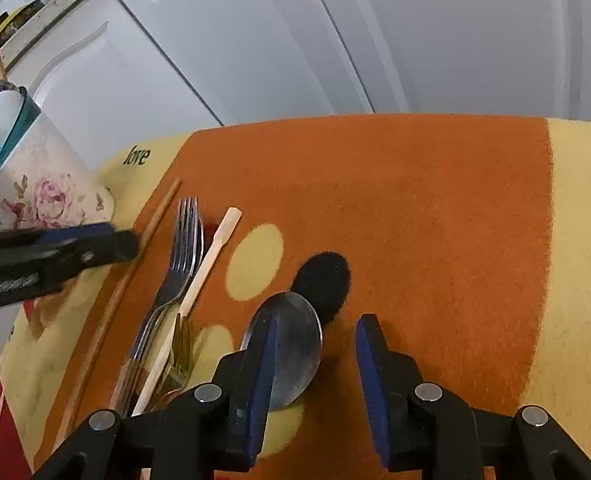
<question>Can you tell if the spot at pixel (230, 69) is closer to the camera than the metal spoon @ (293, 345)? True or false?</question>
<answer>False</answer>
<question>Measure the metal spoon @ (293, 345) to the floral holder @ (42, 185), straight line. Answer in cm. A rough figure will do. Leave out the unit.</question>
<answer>23</answer>
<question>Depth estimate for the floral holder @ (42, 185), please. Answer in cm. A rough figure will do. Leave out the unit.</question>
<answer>22</answer>
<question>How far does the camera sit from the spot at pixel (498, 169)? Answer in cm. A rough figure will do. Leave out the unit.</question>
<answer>13</answer>
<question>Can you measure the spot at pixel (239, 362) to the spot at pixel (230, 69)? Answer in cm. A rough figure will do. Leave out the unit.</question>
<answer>75</answer>
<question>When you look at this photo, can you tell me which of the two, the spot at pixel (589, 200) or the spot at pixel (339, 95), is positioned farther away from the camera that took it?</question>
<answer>spot at pixel (339, 95)</answer>
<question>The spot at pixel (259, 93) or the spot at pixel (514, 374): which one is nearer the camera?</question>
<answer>spot at pixel (514, 374)</answer>
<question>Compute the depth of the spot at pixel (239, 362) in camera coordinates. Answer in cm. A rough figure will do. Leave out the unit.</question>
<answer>9</answer>
